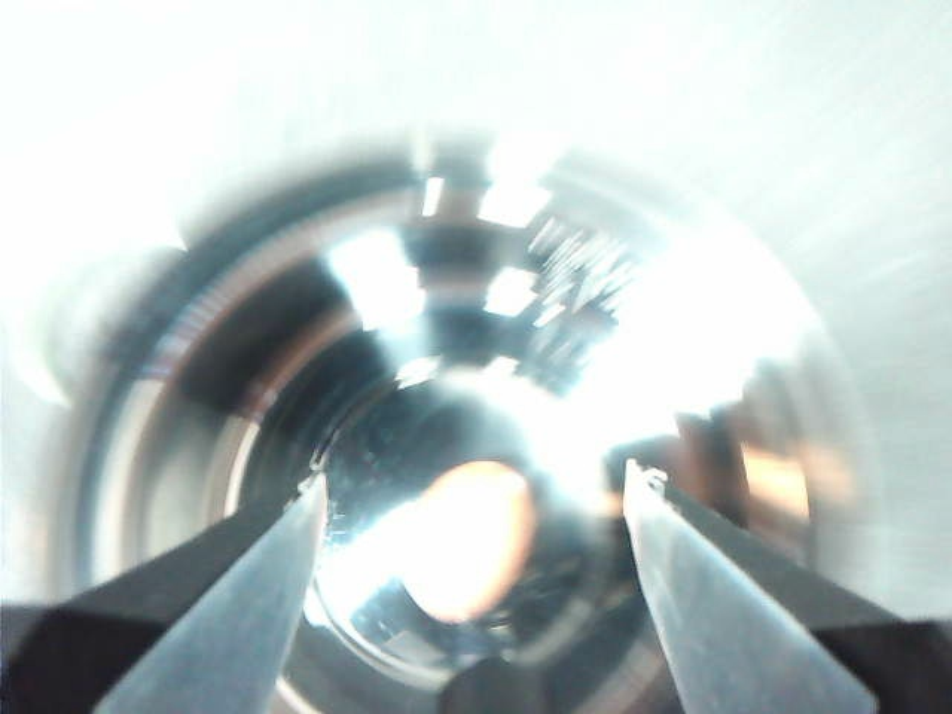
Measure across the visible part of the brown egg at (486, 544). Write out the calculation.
Real size ≈ 4.7 cm
Opposite edges: (413, 530), (528, 553)
Size in the image = sqrt((528 - 413)^2 + (553 - 530)^2) = 117 px
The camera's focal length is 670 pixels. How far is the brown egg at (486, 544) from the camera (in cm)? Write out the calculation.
Depth = focal length * real size / size in the image = 670 * 4.7 / 117 = 26.9 cm
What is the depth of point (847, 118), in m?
0.351
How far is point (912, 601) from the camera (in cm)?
30.3
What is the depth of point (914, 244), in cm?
33.6
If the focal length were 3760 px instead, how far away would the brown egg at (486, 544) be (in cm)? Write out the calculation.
Depth = focal length * real size / size in the image = 3760 * 4.7 / 117 = 151.0 cm
